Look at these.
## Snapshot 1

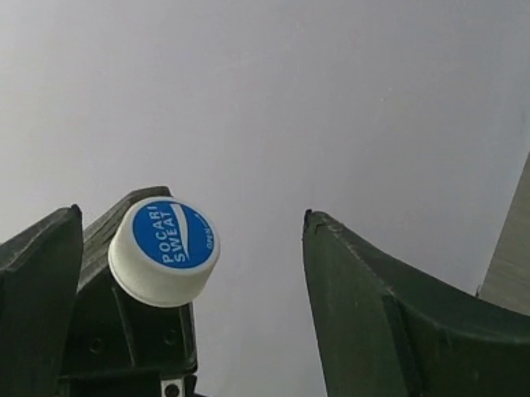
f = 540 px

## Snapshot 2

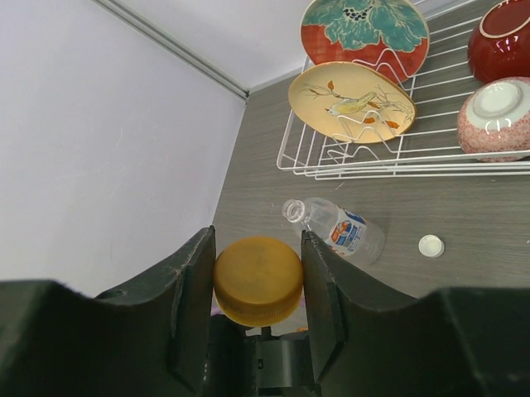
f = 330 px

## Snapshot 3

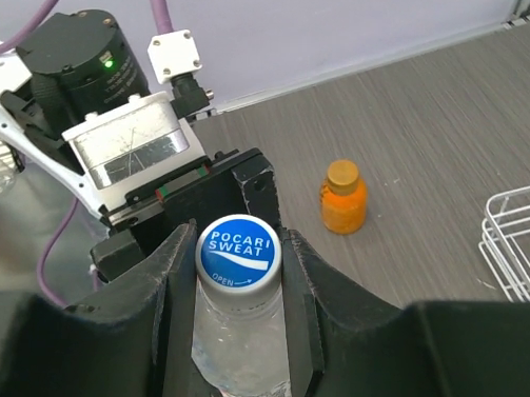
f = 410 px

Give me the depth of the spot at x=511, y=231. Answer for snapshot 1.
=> Maybe 67.8 cm.
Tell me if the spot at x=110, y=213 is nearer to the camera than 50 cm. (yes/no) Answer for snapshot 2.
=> no
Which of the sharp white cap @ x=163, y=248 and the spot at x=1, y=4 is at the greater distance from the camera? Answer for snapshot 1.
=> The spot at x=1, y=4, I'd say.
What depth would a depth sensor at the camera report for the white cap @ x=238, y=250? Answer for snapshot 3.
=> I'd say 13.1 cm.
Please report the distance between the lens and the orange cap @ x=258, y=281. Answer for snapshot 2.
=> That's 12.9 cm.
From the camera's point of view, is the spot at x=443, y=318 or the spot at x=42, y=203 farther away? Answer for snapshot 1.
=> The farther one is the spot at x=42, y=203.
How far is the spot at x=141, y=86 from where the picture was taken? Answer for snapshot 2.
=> Its depth is about 87.2 cm.
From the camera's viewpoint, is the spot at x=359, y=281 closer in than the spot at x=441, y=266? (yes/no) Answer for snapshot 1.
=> yes
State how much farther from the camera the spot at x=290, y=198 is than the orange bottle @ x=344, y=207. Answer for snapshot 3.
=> by 10.9 cm
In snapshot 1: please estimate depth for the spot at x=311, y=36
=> 70.8 cm, roughly.
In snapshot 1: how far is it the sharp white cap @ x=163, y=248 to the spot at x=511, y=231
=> I get 62.2 cm.
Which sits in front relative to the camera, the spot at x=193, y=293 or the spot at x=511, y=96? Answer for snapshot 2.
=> The spot at x=193, y=293 is nearer.
